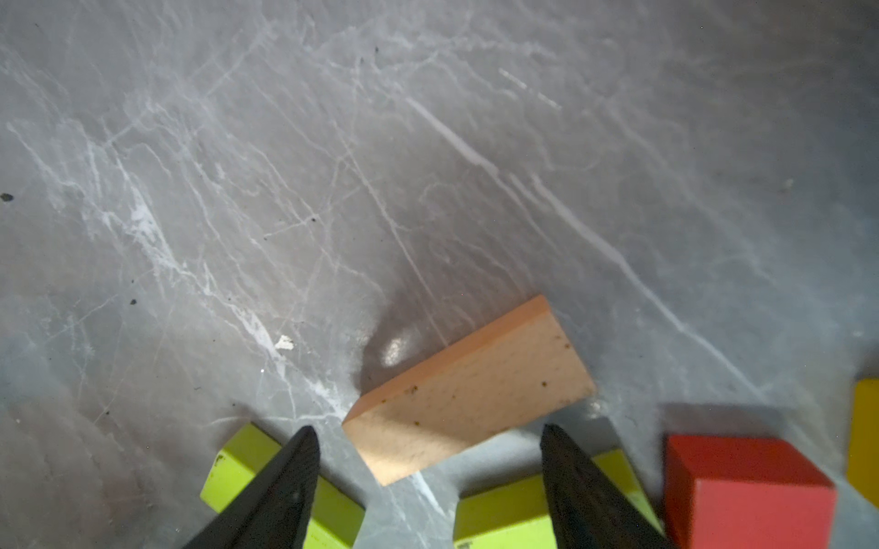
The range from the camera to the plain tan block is 8.9 cm.
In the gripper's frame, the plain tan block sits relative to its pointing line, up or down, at 1.8 cm up.
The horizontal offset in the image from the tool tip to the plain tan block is 1.3 cm right.
